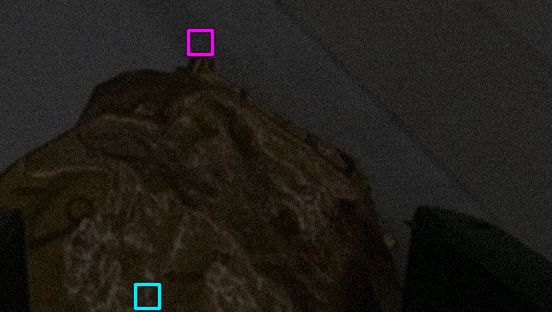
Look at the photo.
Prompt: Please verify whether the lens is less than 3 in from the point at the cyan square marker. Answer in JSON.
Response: {"answer": false}

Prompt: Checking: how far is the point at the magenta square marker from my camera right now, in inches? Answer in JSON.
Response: {"answer_in": 6.9}

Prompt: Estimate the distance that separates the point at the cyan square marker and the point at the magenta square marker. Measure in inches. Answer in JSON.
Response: {"answer_in": 3.6}

